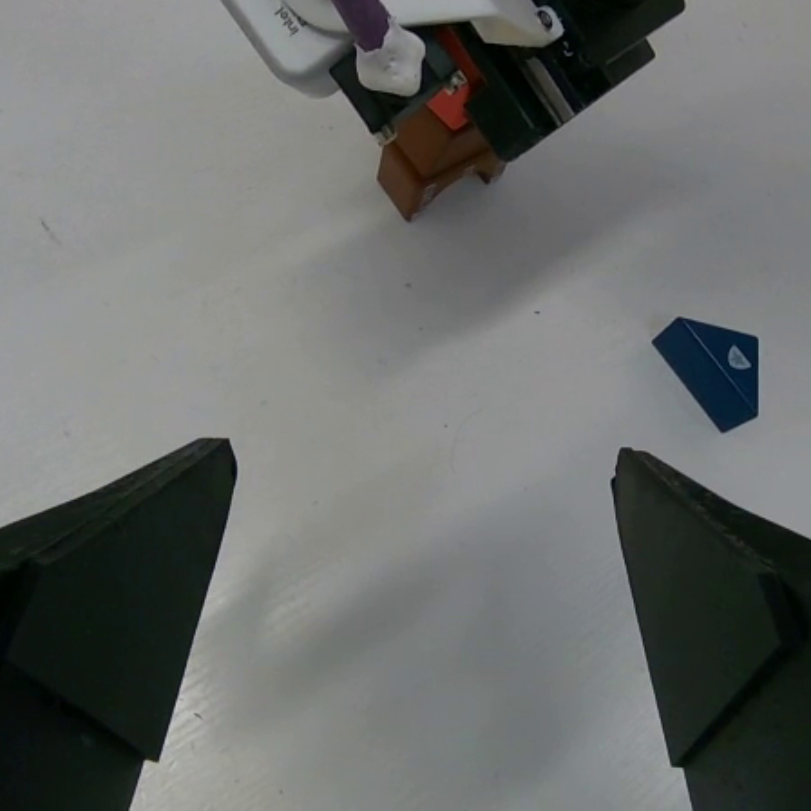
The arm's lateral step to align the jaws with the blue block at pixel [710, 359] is 0.126 m right.
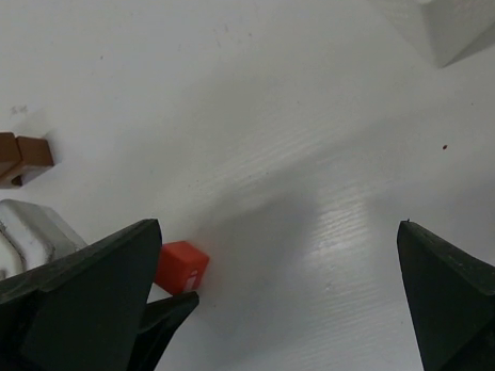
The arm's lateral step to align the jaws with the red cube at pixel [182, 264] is 0.075 m left.
